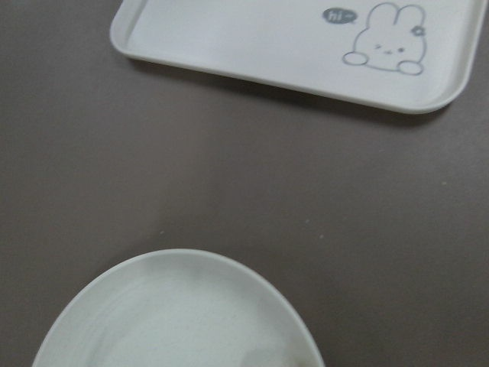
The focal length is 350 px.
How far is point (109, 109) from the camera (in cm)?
33.3
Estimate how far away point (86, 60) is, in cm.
35.9
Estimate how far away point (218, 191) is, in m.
0.284
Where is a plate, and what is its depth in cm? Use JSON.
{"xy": [396, 55], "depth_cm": 28.7}
